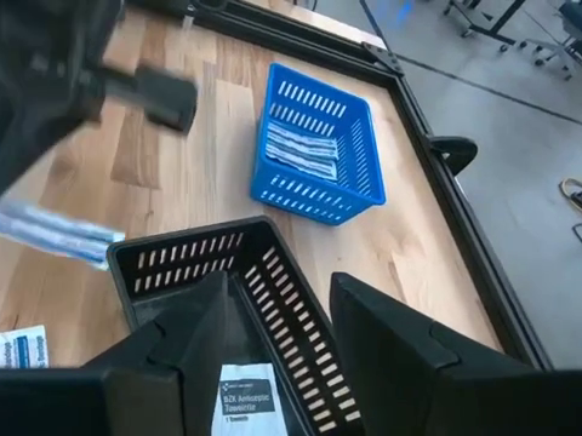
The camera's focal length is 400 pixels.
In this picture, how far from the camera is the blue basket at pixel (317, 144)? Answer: approximately 42.4 cm
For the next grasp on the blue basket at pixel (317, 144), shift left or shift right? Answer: right
